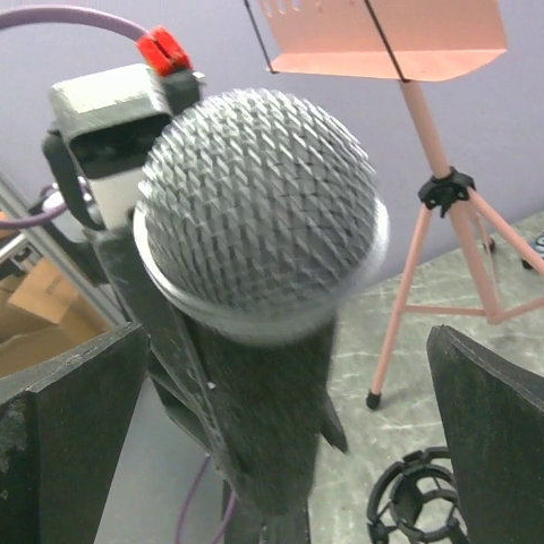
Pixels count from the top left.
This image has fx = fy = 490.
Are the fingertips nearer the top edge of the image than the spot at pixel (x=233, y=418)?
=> yes
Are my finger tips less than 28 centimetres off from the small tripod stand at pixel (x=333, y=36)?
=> no
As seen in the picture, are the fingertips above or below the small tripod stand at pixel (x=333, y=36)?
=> below
